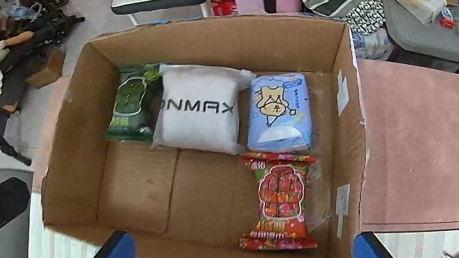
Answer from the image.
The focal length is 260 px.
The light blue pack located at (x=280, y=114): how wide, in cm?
About 6.9 centimetres.
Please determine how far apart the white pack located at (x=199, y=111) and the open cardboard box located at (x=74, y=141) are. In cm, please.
About 17.4 centimetres.
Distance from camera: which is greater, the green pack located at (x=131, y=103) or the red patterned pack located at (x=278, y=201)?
The green pack.
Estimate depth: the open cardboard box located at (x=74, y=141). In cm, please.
About 29.2 centimetres.
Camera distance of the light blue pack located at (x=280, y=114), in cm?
About 29.3 centimetres.
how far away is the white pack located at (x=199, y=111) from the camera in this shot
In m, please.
About 0.294 metres.
